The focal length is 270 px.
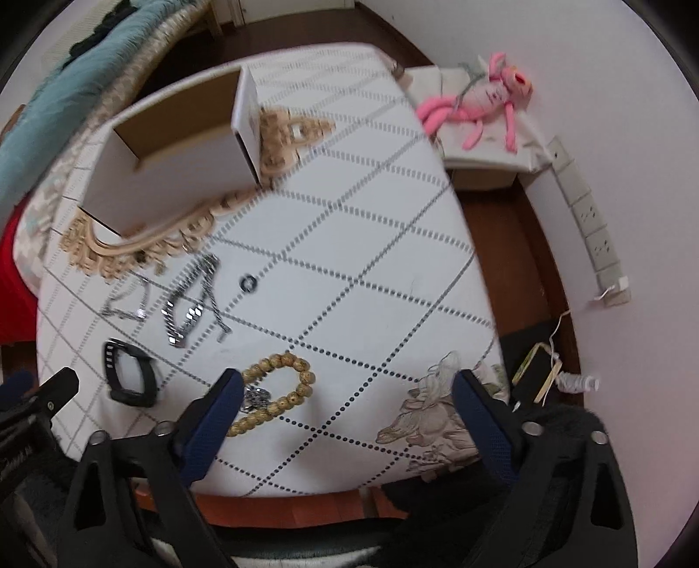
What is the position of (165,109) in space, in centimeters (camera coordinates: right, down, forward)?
(-19.6, -20.2, 18.6)

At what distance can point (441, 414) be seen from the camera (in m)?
0.18

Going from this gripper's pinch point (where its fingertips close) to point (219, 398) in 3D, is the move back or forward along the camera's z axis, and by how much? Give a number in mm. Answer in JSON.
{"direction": "back", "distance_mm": 47}

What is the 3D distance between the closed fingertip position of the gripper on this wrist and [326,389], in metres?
0.06

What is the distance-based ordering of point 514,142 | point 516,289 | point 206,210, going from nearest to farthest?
1. point 206,210
2. point 514,142
3. point 516,289

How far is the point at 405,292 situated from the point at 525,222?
718 mm

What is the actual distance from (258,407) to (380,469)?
10.1 cm

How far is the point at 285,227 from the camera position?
209 mm

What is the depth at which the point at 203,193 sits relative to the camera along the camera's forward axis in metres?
0.20

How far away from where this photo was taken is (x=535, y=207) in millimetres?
612

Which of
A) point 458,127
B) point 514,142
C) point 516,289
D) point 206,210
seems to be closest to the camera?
point 206,210

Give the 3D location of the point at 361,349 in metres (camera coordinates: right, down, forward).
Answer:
(0.010, 0.037, 0.188)

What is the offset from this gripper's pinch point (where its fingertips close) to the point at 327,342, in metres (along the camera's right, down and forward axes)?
(-0.016, -0.004, 0.059)

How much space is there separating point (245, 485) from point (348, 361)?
132 millimetres

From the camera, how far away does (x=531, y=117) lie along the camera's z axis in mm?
483

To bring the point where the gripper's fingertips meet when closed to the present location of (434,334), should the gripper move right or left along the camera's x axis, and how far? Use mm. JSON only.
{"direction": "right", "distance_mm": 63}

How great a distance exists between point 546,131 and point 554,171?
0.11 m

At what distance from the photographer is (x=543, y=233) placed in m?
0.61

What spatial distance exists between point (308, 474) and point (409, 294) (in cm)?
15.6

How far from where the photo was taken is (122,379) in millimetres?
175

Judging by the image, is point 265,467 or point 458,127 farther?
point 458,127

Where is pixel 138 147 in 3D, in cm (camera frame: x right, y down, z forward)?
(-25.4, -18.1, 21.3)

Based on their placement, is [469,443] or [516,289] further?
[516,289]

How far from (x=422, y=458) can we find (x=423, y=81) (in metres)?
0.87

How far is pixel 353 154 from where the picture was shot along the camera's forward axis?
0.744 feet

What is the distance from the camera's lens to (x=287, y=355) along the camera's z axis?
0.18 metres

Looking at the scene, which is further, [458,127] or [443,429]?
[458,127]
